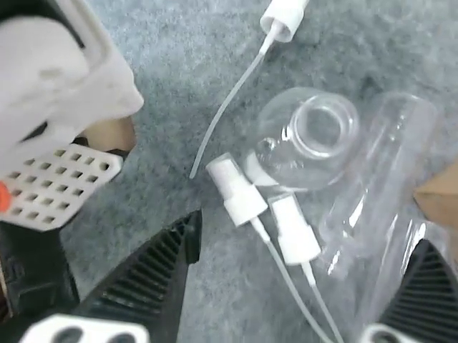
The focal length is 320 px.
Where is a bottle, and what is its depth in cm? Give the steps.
Location: (280, 163)
Edge pixels: (290, 190), (315, 89)
Size in pixels = √((315 - 290)² + (190 - 89)²) = 104 px
Physical size ≈ 6.8 cm
Depth = focal length · physical size / size in pixels = 320 · 6.8 / 104 = 20.9 cm
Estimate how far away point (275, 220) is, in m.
0.203
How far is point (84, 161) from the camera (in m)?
0.172
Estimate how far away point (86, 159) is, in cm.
17.3
